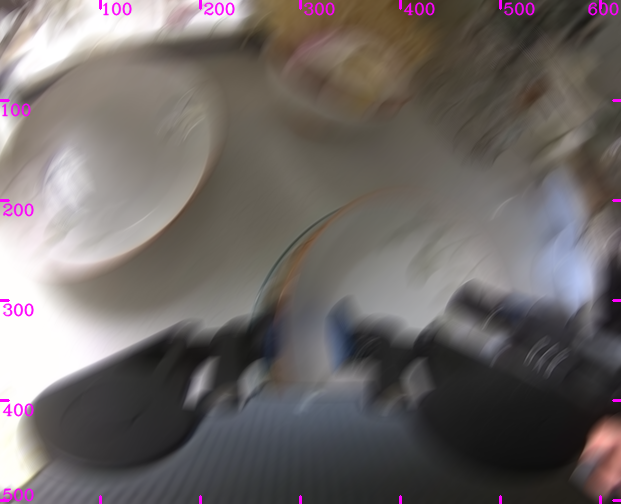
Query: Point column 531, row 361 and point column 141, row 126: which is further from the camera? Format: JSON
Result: {"result": "point column 141, row 126"}
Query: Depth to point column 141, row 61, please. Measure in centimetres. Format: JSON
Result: {"result_cm": 16.9}
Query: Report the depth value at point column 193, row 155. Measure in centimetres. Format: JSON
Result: {"result_cm": 17.9}
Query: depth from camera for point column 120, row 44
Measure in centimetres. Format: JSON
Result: {"result_cm": 18.0}
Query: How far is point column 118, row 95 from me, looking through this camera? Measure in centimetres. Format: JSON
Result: {"result_cm": 17.9}
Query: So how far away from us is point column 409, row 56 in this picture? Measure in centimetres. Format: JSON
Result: {"result_cm": 19.2}
